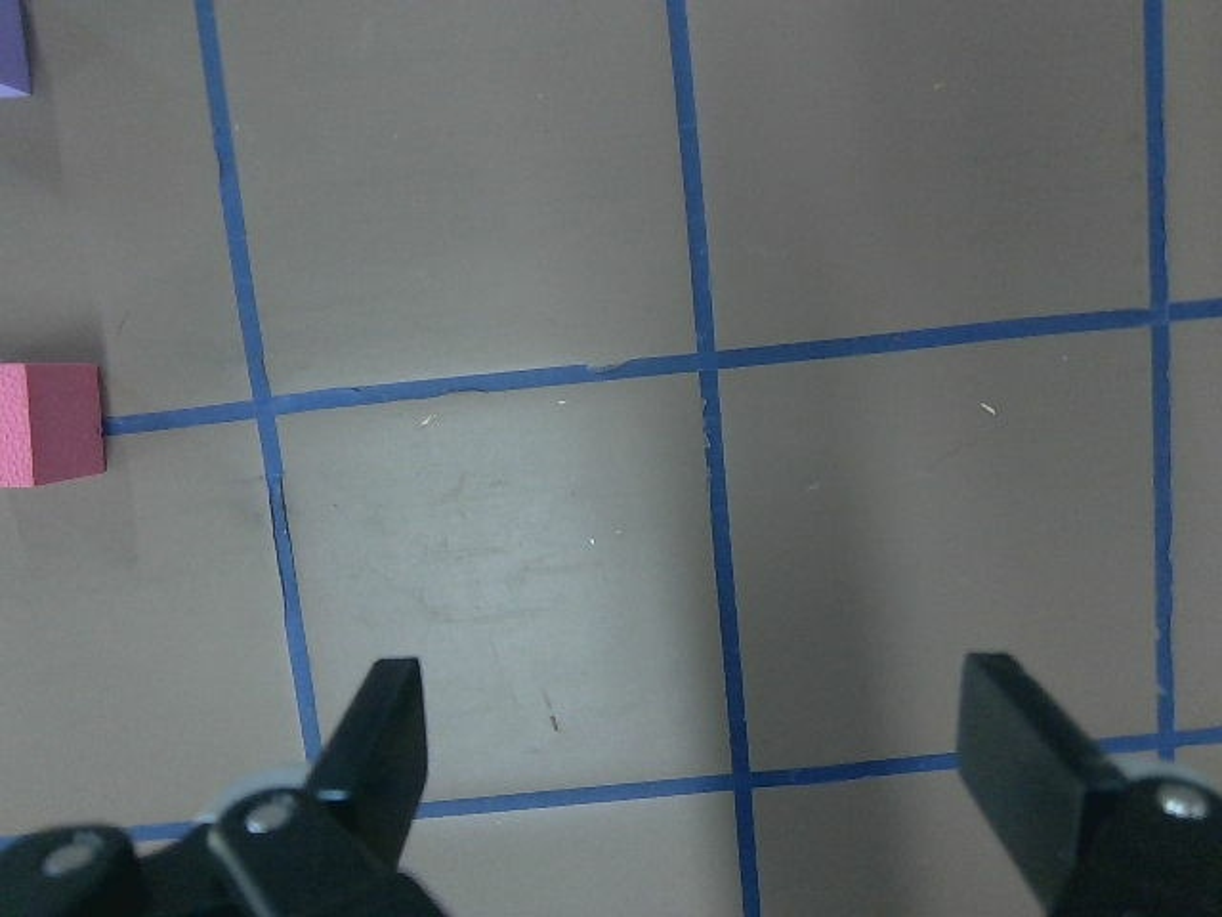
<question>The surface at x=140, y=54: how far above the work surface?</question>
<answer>Its height is 0.0 centimetres.</answer>
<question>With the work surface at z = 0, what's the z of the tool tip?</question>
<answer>The tips are 32.5 centimetres up.</answer>
